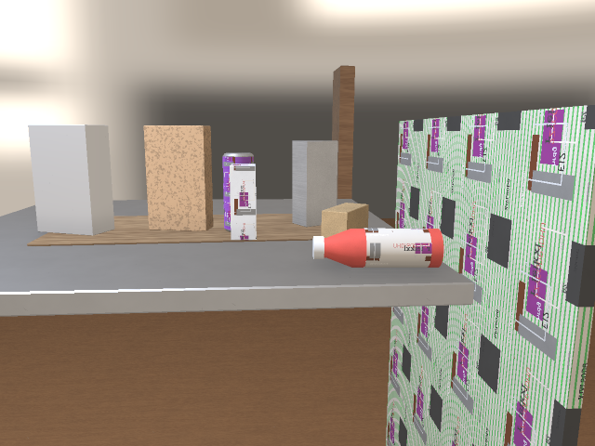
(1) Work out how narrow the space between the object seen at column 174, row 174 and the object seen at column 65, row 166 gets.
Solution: approx. 6 cm
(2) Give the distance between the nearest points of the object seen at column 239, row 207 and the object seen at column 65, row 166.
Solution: approx. 21 cm
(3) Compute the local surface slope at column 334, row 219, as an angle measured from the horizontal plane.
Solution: approx. 90°
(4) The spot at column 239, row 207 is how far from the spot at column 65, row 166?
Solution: approx. 30 cm
